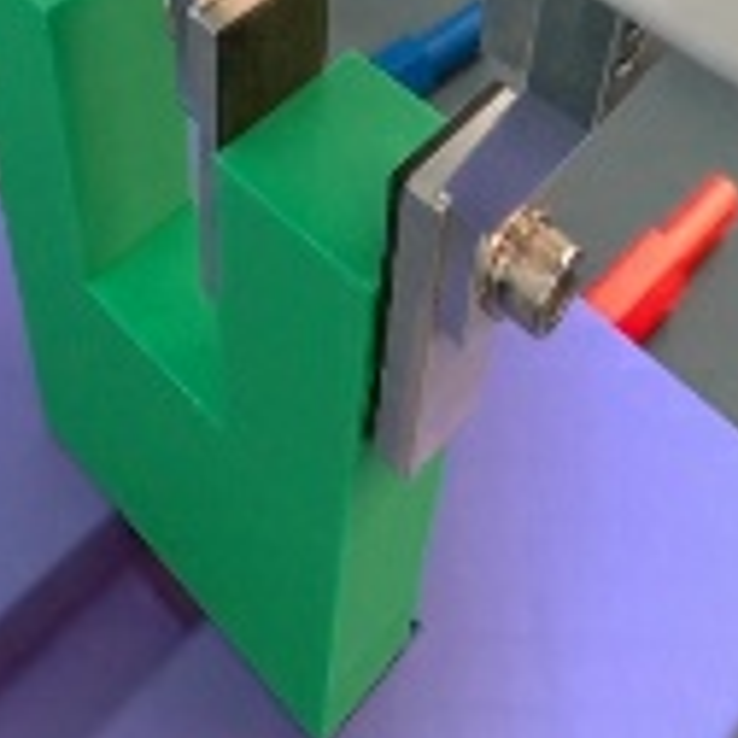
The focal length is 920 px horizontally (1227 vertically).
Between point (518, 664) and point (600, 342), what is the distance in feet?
0.28

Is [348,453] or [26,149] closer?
[348,453]

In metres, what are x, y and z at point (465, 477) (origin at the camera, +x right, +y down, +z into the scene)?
(0.024, 0.021, 0.239)

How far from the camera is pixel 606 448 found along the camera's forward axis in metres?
0.25

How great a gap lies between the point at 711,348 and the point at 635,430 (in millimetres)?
114

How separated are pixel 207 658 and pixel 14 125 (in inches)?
3.75

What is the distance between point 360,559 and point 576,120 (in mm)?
77

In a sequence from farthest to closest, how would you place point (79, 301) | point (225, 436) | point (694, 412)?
point (694, 412) → point (79, 301) → point (225, 436)

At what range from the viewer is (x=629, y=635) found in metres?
0.22

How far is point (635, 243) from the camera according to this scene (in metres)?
0.38

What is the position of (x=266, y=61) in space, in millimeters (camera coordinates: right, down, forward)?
(-16, -35, 144)

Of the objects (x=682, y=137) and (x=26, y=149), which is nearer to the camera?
(x=26, y=149)

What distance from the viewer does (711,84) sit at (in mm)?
442

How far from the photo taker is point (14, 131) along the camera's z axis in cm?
18.6

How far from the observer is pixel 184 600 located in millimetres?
232

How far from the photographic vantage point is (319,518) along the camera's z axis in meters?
0.16

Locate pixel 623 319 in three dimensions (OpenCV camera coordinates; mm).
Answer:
(86, -12, 328)

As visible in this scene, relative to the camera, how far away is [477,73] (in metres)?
0.43

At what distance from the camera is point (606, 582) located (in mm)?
226

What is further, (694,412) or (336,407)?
(694,412)

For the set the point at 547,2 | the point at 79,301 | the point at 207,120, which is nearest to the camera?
the point at 547,2

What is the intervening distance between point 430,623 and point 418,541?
3.2cm

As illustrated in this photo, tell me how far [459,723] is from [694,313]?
20.2 cm
